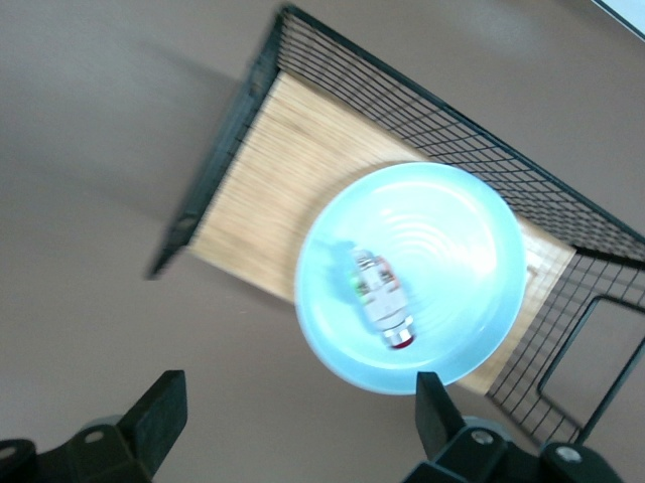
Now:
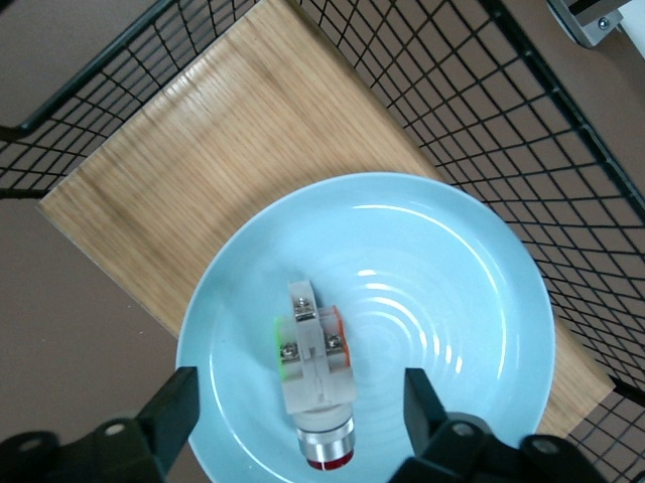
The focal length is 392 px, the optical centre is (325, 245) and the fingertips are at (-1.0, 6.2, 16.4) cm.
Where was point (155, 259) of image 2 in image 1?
[264, 260]
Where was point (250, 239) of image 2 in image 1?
[319, 232]
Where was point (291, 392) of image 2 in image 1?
[370, 310]
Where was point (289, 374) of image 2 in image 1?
[366, 301]
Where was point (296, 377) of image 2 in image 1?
[370, 301]
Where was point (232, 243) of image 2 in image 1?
[309, 236]
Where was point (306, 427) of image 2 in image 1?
[384, 327]
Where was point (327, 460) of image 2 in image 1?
[400, 342]
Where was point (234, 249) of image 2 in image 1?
[312, 240]
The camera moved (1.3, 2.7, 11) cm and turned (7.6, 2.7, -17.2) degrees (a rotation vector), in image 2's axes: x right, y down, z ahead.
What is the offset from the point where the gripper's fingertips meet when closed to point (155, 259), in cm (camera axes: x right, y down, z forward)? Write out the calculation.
Same point in image 1: (264, 260)
Lens distortion: small
Without the rotation = (264, 260) rotated by (-7.6, -2.7, 17.2) degrees = (235, 290)
Parallax in x = 235 - 155 = 80 px
Pixels from centre = 235 - 325 = -90 px
Depth = (focal length * move right - pixels from centre * move ahead) / parallax = (392 * 1.3 - (-90) * 11) / 80 = (509.6 - (-990)) / 80 = 1499.6 / 80 = 18.7 cm
Right of the camera = (x - centre x) * depth / focal length = (155 - 325) * 18.7 / 392 = -8.1 cm
Down from the camera = (y - centre y) * depth / focal length = (259 - 245) * 18.7 / 392 = 0.7 cm
From the fingertips = (right, down, depth) - fingertips = (-8.1, 0.7, 18.7) - (-1.0, 6.2, 16.4) = (-7.1, -5.5, 2.3) cm
Between the fingers? no
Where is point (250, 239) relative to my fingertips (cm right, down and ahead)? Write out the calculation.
Same point in image 1: (319, 232)
Lens distortion: small
Without the rotation = (319, 232) rotated by (-7.6, -2.7, 17.2) degrees = (297, 279)
Parallax in x = 297 - 250 = 47 px
Pixels from centre = 297 - 325 = -28 px
Depth = (focal length * move right - pixels from centre * move ahead) / parallax = (392 * 1.3 - (-28) * 11) / 47 = (509.6 - (-308)) / 47 = 817.6 / 47 = 17.4 cm
Right of the camera = (x - centre x) * depth / focal length = (250 - 325) * 17.4 / 392 = -3.3 cm
Down from the camera = (y - centre y) * depth / focal length = (239 - 245) * 17.4 / 392 = -0.3 cm
From the fingertips = (right, down, depth) - fingertips = (-3.3, -0.3, 17.4) - (-1.0, 6.2, 16.4) = (-2.3, -6.5, 1.0) cm
Between the fingers? no
